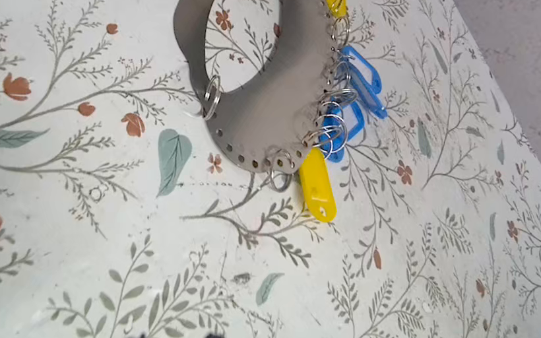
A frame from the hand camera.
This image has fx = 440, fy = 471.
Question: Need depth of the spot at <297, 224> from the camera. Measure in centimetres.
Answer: About 26.8 centimetres

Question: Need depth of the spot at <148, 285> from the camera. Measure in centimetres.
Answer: About 19.1 centimetres

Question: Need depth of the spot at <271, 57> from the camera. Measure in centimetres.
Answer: About 28.8 centimetres

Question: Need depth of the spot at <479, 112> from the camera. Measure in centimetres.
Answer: About 50.0 centimetres

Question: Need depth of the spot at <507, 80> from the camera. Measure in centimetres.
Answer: About 61.6 centimetres

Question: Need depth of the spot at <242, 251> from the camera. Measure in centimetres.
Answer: About 23.3 centimetres

